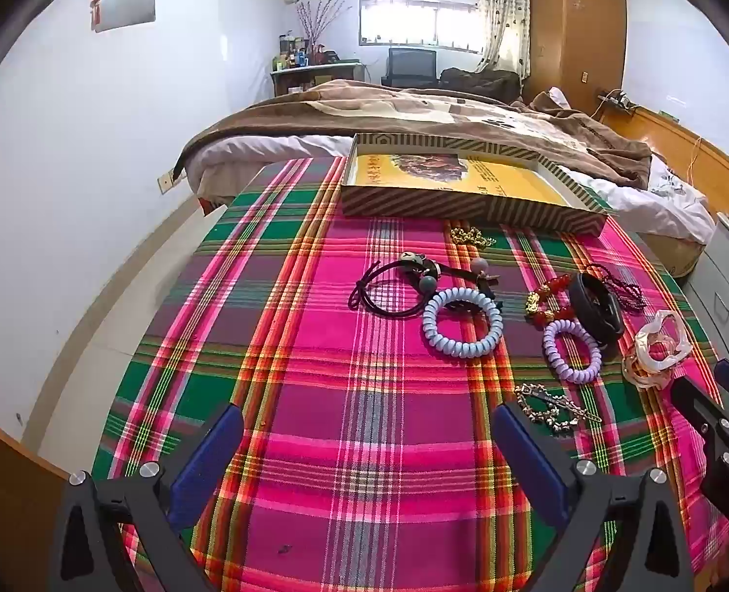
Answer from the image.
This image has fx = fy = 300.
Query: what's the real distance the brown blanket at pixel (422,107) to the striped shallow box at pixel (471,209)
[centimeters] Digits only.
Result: 99.9
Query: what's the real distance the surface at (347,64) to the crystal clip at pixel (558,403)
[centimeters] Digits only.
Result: 271.7
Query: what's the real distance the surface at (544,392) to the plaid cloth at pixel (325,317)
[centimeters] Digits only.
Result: 15.5
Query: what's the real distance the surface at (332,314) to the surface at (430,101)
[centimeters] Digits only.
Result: 128.8
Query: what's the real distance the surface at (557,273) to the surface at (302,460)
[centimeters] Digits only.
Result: 26.2
